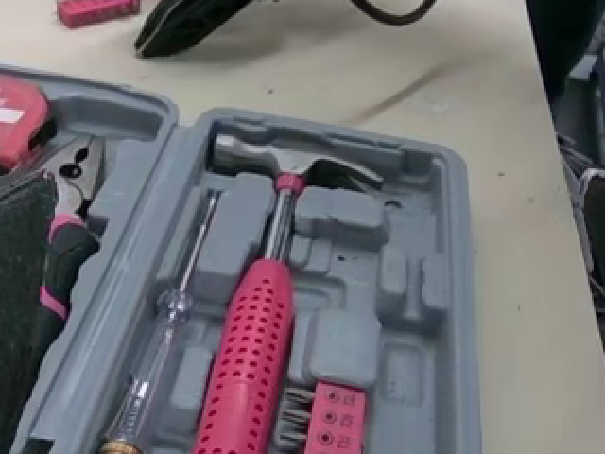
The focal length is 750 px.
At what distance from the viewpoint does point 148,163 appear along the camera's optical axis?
305 mm

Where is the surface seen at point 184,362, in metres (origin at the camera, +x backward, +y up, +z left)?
(-0.239, -0.044, 0.039)

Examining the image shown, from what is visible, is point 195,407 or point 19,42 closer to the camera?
point 195,407

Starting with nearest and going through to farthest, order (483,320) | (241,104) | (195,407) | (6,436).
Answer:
1. (6,436)
2. (195,407)
3. (483,320)
4. (241,104)

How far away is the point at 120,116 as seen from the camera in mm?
336

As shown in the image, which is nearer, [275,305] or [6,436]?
[6,436]

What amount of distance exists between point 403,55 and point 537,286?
0.191 metres

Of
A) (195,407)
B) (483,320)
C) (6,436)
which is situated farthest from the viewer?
(483,320)

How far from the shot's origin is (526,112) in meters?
0.410

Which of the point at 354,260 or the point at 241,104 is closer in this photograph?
the point at 354,260

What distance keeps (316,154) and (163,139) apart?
66mm

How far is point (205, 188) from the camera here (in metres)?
0.308

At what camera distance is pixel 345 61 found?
1.403 feet

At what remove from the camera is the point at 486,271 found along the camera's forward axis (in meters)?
0.304

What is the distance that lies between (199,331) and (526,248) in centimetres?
14.9

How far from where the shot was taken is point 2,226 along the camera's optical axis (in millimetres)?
79

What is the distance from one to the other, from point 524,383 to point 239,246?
4.46 inches

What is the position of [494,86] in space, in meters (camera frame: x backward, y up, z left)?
(-0.428, 0.080, -0.109)

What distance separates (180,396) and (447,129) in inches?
8.65

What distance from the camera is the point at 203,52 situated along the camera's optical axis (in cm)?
41.7

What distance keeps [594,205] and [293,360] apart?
0.152 metres

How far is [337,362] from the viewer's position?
0.234m

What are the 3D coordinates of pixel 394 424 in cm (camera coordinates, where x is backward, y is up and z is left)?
(-23.3, -6.3, -2.9)
